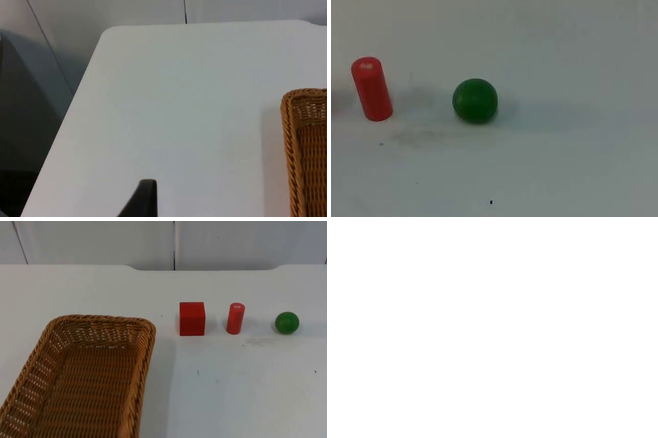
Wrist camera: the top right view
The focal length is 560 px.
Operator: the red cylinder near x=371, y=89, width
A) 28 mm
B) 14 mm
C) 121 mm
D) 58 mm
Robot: A
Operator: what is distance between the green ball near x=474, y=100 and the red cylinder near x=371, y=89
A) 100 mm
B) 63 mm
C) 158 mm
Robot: A
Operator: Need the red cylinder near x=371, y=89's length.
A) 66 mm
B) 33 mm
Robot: A
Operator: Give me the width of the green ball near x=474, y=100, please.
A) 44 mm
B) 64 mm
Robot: A
